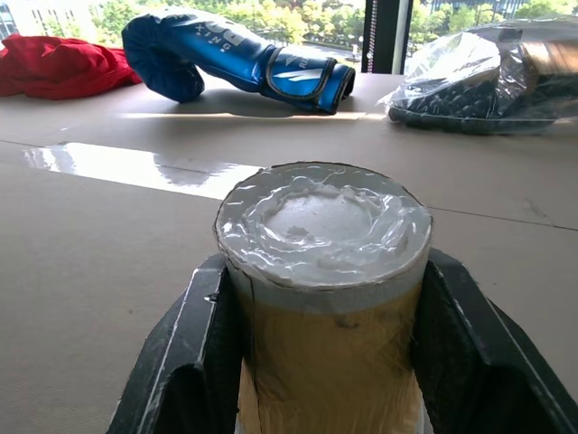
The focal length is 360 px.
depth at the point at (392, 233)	3.0 in.
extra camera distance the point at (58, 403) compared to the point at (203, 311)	1.8 in.
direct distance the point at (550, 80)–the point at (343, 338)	13.4 in.
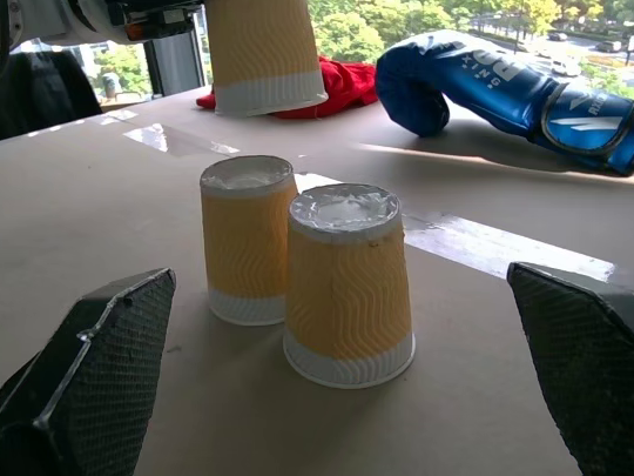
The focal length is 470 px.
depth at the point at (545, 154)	18.2 in.
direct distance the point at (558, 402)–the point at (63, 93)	45.0 in.
